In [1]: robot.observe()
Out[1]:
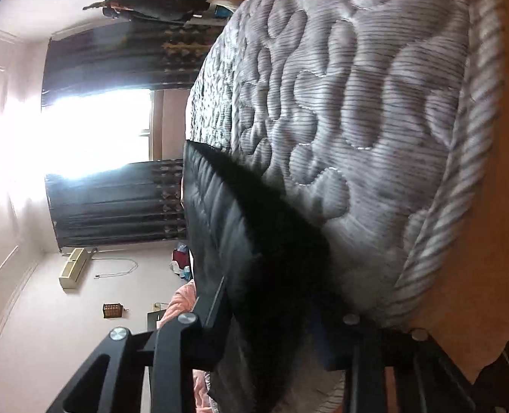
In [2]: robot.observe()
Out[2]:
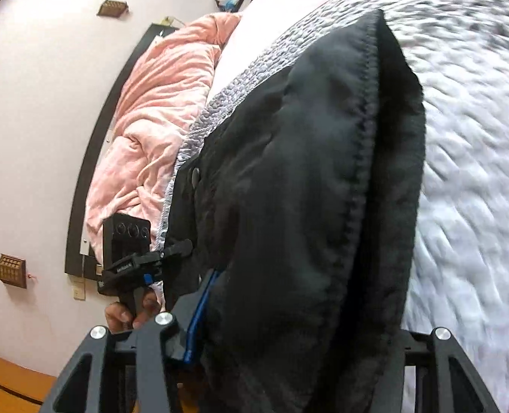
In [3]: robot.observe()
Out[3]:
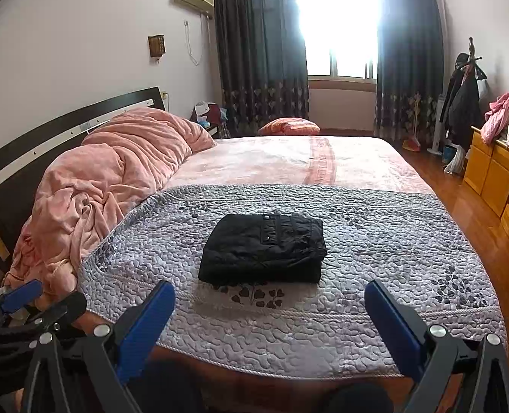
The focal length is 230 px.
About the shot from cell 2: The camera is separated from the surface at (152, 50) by 98.4 centimetres.
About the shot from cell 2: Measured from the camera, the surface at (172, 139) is 75.7 centimetres away.
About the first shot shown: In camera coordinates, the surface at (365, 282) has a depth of 8.0 centimetres.
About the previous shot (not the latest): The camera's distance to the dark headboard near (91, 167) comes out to 122.2 centimetres.
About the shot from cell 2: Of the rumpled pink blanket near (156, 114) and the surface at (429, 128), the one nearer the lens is the surface at (429, 128).
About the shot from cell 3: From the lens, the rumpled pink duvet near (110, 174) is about 85.0 centimetres away.
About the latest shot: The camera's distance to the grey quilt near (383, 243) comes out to 64.9 centimetres.
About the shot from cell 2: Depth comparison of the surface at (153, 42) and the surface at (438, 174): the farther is the surface at (153, 42).
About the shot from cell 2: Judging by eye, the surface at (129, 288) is 26.4 centimetres from the camera.
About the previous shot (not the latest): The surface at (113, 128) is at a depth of 129.0 centimetres.
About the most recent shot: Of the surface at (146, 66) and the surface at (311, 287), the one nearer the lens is the surface at (311, 287).
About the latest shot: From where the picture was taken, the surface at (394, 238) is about 66.3 centimetres away.
